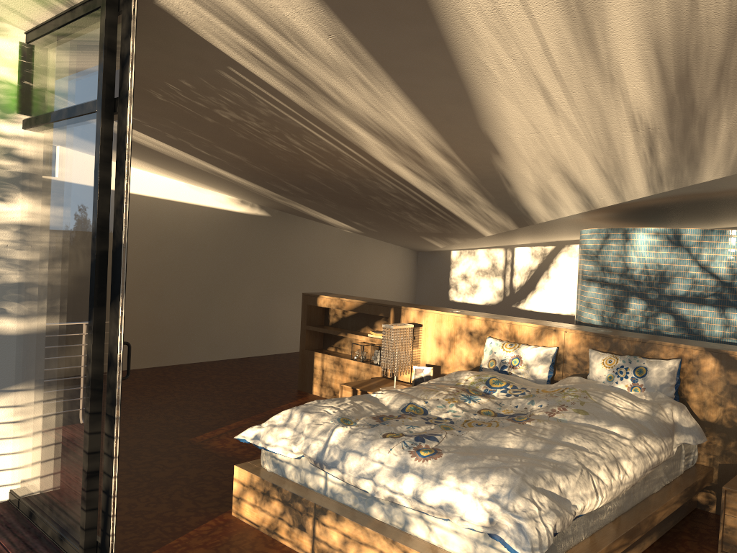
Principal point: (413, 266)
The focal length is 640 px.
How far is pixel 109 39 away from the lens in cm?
270

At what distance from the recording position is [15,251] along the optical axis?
3350mm

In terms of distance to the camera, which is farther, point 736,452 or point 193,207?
point 193,207

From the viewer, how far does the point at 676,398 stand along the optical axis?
148 inches

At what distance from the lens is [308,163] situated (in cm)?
532

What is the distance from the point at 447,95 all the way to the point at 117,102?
61.5 inches

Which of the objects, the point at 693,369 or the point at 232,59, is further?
the point at 693,369

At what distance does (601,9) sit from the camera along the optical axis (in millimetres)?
2247

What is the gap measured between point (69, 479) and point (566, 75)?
288 centimetres

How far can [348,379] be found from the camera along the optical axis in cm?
587

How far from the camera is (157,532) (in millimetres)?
3143

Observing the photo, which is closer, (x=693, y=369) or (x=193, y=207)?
(x=693, y=369)

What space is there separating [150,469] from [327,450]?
1.65 metres

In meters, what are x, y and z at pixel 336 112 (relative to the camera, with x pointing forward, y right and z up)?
(3.86, -0.46, 0.94)

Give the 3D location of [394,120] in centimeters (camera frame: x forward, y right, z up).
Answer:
(384, -11, 88)

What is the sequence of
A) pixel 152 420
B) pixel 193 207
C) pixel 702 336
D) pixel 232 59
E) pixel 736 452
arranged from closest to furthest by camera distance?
pixel 232 59 < pixel 736 452 < pixel 702 336 < pixel 152 420 < pixel 193 207

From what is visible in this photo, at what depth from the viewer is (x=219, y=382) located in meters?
6.49

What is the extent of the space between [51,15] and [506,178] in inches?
120

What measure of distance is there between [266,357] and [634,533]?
5888mm

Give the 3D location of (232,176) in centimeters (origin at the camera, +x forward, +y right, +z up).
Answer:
(638, -181, 91)

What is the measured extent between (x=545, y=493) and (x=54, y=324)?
7.77 feet

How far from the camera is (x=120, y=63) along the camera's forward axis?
271cm

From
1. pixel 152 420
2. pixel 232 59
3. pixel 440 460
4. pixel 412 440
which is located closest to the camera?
pixel 440 460
